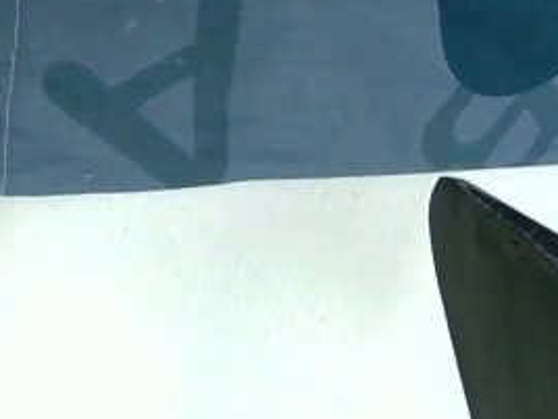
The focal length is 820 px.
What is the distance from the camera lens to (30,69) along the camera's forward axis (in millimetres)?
179

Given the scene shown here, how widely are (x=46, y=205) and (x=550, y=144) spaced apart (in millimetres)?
170

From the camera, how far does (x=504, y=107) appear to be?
26.1cm

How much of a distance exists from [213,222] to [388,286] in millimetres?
79

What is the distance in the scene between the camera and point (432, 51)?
0.234 metres

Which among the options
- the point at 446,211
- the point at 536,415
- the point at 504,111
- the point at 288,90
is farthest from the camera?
the point at 504,111

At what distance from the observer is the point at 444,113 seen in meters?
0.250

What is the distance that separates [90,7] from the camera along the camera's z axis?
0.178 metres

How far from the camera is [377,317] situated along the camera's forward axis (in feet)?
0.955

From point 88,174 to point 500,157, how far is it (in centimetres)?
13.9

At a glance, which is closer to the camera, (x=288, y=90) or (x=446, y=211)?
(x=446, y=211)

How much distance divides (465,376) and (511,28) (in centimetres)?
13.8

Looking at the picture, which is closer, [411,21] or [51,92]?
[51,92]

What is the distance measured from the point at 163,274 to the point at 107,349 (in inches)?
1.12

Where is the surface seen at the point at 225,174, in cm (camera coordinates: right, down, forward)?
(-1.5, -1.0, 22.4)

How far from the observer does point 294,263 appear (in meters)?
0.257

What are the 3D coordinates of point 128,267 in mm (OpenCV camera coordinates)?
(-42, 16, 226)

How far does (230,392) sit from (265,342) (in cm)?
2.1

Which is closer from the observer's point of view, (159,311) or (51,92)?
(51,92)

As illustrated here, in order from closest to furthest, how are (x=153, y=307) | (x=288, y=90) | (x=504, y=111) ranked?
(x=288, y=90)
(x=153, y=307)
(x=504, y=111)

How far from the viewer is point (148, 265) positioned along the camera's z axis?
229 mm

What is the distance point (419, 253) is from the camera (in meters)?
0.283

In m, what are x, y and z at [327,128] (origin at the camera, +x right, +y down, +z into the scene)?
(0.013, -0.023, 0.232)
